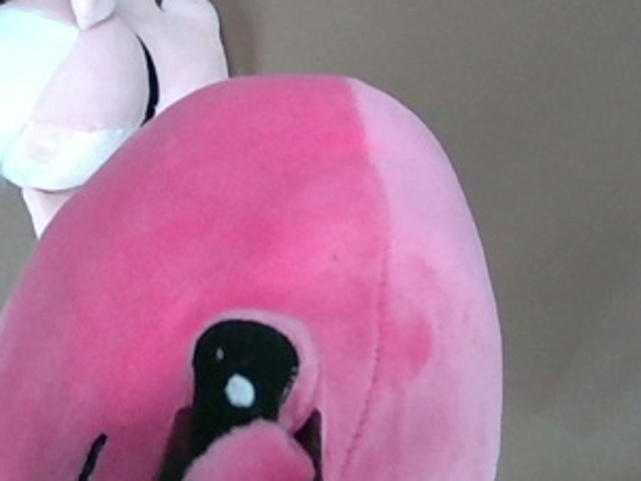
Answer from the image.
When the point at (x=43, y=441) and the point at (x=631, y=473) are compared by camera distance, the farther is the point at (x=631, y=473).
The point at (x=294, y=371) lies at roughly 0.152 m from the camera.
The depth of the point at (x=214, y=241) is 0.187 m.
